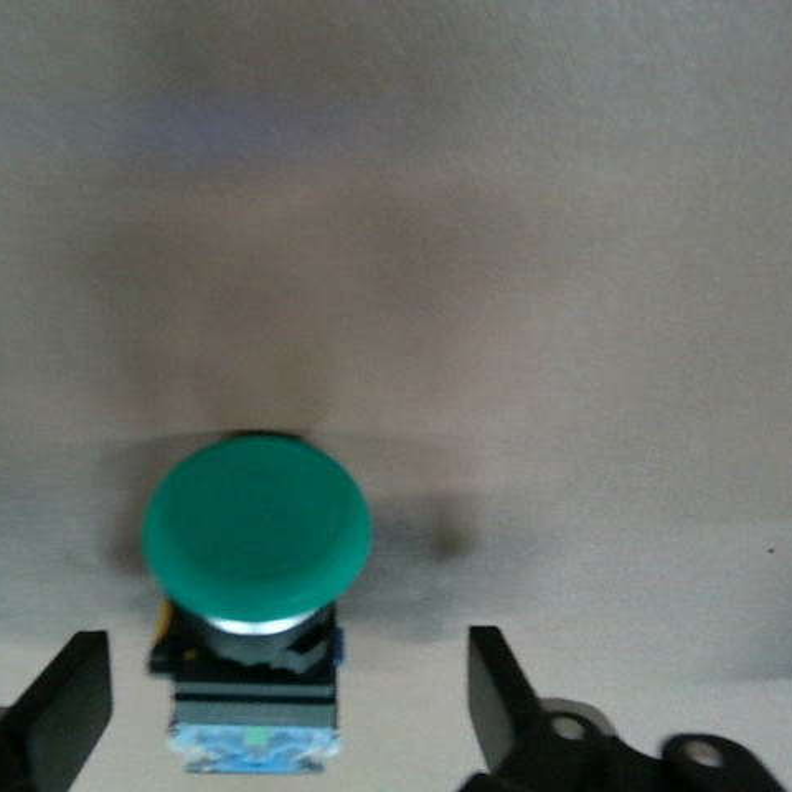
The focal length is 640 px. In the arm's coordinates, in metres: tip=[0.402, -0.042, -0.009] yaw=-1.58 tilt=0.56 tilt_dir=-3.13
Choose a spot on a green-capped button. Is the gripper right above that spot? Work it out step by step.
Green-capped button: pixel (256, 525)
Spot straight below the gripper: (291, 645)
Error right in the picture ≈ -0.002 m
Error up in the picture ≈ 0.068 m
Picture right, in the arm's axes = (cos(yaw), sin(yaw)) = (cos(-1.58), sin(-1.58)) = (-0.009, -1.000)
Picture up, in the arm's axes = (-sin(yaw), cos(yaw)) = (1.000, -0.009)
Move = error right × picture right + error up × picture up = -0.002 × (-0.009, -1.000) + 0.068 × (1.000, -0.009) = (0.068, 0.001) m
New position = tip + move = (0.402, -0.042) + (0.068, 0.001) = (0.470, -0.041) m
Length of the move = √(0.068² + 0.001²) = 0.068 m
Lined up (within 0.02 m)? 0.068 ≥ 0.02, so no
